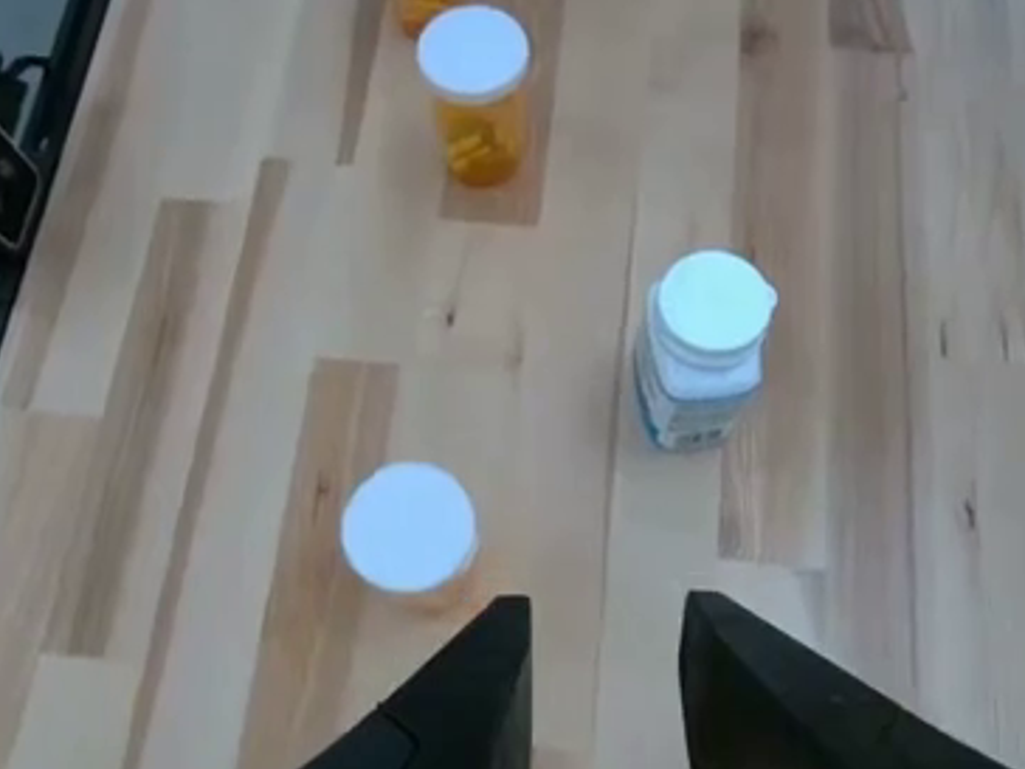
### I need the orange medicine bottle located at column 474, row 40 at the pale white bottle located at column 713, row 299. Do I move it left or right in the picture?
Right

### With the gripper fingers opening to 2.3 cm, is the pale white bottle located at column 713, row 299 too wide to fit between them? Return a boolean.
True

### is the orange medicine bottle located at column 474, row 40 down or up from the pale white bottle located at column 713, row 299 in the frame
Up

